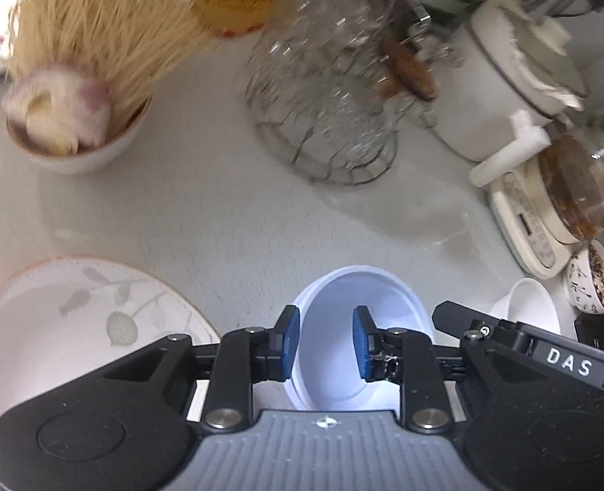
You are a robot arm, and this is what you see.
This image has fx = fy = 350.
Question: Point to the white counter, then give the depth in centimeters.
Answer: (217, 220), 27 centimetres

Question: How far away does the patterned cup sit from the point where this was shot? Roughly is fine. Tell me briefly.
Answer: Approximately 37 centimetres.

Question: What depth would a depth sensor at the camera report for pixel (347, 77)? Roughly is fine. Tell me briefly.
Answer: 24 centimetres.

Question: distance camera the white pot
Roughly is fine. Tell me briefly.
Answer: Approximately 31 centimetres.

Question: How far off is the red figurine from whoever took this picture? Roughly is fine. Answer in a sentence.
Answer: I'd need a view that shows the red figurine, and this one doesn't.

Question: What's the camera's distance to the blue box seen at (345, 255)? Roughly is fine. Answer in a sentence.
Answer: I can't find the blue box in this picture.

